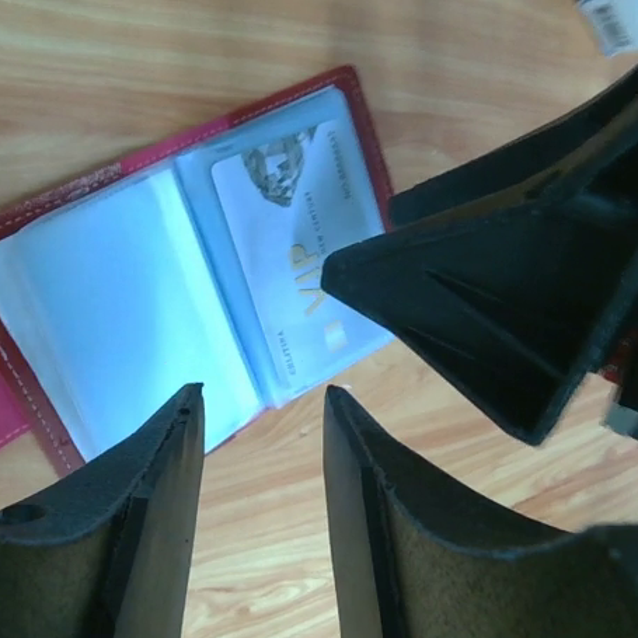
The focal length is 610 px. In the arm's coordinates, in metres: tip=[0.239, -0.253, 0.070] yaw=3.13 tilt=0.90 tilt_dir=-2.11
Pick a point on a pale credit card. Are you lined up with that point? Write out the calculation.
Pale credit card: at (292, 185)
Where the gripper would land if it went straight down: (165, 354)
Error right in the picture ≈ 0.045 m
Error up in the picture ≈ 0.057 m
Picture right, in the arm's axes = (cos(yaw), sin(yaw)) = (cos(3.13), sin(3.13)) = (-1.000, 0.012)
Picture up, in the arm's axes = (-sin(yaw), cos(yaw)) = (-0.012, -1.000)
Move = error right × picture right + error up × picture up = 0.045 × (-1.000, 0.012) + 0.057 × (-0.012, -1.000) = (-0.046, -0.056) m
New position = tip + move = (0.239, -0.253) + (-0.046, -0.056) = (0.193, -0.309) m
Distance to move = √((-0.046)² + (-0.056)²) = 0.072 m
Lined up (within 0.02 m)? 0.072 ≥ 0.02, so no
